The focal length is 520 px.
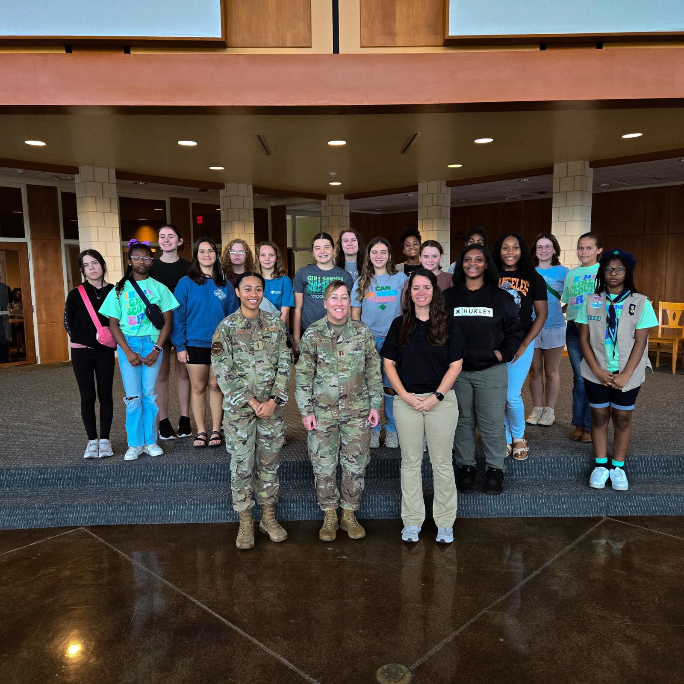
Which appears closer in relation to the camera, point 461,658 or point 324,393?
point 461,658

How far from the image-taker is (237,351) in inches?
117

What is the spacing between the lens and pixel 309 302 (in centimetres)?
388

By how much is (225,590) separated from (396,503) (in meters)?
1.28

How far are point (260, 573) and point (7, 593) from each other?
1299 mm

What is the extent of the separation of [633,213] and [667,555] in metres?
10.5

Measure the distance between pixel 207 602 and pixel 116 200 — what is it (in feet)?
24.5

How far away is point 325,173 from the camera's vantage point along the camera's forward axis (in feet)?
29.5

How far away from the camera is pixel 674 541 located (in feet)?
10.4

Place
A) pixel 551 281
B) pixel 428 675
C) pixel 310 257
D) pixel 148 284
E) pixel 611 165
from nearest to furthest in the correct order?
pixel 428 675 → pixel 148 284 → pixel 551 281 → pixel 611 165 → pixel 310 257

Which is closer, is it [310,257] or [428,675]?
[428,675]

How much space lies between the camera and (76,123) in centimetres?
566

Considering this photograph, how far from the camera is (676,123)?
6.05m

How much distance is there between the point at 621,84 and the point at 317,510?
4.47m

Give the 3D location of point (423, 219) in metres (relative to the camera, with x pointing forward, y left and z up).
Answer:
(10.18, -1.59, 2.40)

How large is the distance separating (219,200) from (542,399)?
911cm

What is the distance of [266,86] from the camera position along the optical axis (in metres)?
4.62

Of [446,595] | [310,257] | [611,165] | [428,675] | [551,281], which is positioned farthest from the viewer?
[310,257]

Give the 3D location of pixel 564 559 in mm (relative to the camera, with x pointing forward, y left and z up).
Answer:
(2967, -1266, -1236)

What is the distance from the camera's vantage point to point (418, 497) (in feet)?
10.2

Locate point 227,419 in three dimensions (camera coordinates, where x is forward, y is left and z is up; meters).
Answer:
(2.97, 0.65, -0.44)

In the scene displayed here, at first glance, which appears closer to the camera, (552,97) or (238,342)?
(238,342)

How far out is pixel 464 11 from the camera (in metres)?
4.52
